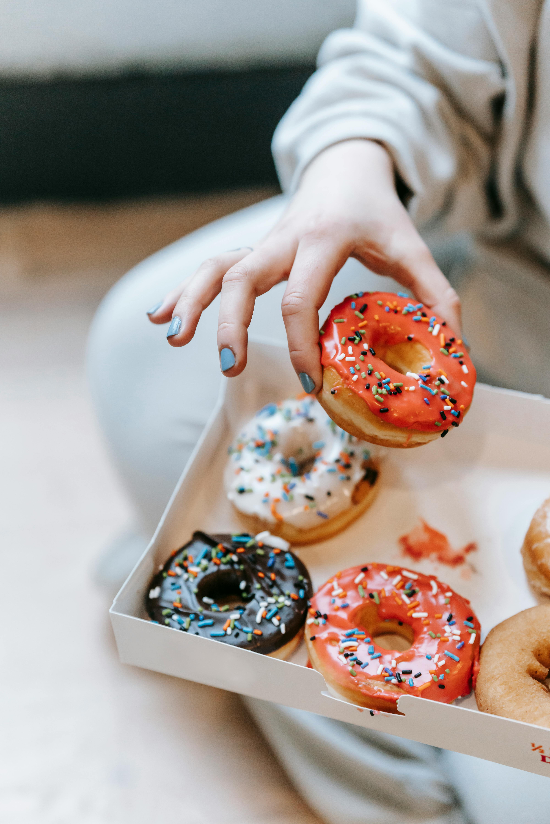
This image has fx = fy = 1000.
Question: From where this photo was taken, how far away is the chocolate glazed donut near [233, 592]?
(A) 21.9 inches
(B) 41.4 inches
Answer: A

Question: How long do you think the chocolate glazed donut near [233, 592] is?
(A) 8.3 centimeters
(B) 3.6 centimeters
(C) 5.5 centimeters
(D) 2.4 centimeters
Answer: A

